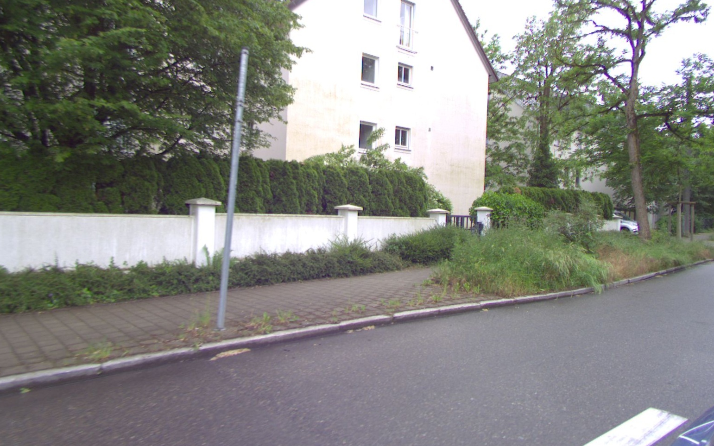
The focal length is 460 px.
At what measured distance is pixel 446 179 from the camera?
71.4 ft

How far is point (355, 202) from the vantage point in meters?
11.9

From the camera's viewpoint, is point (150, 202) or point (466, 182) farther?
point (466, 182)

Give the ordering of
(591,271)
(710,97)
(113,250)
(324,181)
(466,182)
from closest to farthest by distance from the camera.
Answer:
1. (113,250)
2. (591,271)
3. (324,181)
4. (710,97)
5. (466,182)

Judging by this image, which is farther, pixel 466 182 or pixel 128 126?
pixel 466 182

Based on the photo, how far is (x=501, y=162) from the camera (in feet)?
109

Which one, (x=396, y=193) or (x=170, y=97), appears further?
(x=396, y=193)

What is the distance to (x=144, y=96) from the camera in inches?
353

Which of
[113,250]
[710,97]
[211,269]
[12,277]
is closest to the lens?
[12,277]

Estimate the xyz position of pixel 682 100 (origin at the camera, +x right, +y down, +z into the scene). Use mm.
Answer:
(10497, -3827, 15571)

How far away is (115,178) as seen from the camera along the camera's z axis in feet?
24.9

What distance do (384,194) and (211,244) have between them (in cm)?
547

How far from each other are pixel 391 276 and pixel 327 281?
5.01 feet

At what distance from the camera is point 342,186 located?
1158 cm

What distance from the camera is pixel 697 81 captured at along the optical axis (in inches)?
620

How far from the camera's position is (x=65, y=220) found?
672 cm

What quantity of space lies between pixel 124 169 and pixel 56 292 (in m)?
2.46

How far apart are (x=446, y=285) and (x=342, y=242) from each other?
3048 mm

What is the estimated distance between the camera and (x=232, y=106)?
9024mm

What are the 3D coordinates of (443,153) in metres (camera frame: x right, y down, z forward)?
(3.99, -3.09, 21.62)

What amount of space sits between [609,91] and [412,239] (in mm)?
10566

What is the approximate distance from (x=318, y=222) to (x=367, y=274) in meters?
1.68

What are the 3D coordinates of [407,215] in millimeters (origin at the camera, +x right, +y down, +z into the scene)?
(1412, -218, 13195)
